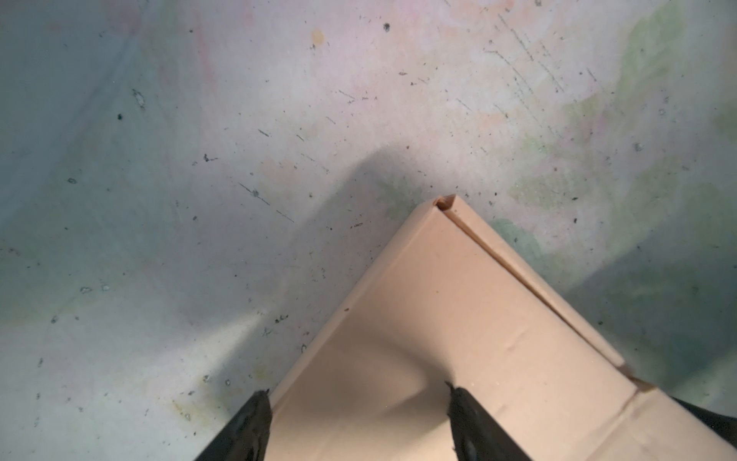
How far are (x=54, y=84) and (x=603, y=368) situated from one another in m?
0.252

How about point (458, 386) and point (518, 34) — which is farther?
point (518, 34)

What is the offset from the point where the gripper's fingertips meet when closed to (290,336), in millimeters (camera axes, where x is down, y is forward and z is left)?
(-7, 40, 37)

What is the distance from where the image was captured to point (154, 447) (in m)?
0.138

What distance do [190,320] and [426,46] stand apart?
16.9 cm

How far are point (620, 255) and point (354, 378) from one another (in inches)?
6.27

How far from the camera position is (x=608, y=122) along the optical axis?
0.132 metres

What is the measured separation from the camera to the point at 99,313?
0.126 metres

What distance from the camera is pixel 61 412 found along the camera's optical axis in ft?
0.431

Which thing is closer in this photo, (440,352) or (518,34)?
(440,352)

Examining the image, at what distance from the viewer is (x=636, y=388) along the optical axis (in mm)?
104

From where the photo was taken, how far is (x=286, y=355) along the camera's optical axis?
0.136 metres

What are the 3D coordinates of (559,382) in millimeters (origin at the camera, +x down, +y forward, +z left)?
(49, 99, -77)

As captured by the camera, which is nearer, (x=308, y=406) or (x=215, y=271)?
(x=308, y=406)

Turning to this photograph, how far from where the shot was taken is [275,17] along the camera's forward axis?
0.114 meters

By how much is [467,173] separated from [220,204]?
12.2 cm

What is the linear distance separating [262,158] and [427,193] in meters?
0.081

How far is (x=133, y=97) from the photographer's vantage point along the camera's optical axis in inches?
4.51

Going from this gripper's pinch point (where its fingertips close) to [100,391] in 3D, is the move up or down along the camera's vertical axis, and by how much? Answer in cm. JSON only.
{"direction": "down", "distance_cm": 1.9}

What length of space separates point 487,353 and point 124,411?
180 millimetres

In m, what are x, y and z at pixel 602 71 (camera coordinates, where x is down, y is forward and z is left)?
(-0.082, 0.129, -0.120)

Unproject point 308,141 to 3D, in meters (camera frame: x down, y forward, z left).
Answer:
(-0.046, 0.122, 0.025)

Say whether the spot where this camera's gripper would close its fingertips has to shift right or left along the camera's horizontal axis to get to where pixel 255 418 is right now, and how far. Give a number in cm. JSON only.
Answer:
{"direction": "left", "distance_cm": 3.2}

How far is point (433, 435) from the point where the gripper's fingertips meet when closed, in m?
0.032

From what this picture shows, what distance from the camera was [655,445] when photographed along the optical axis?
4.11 inches
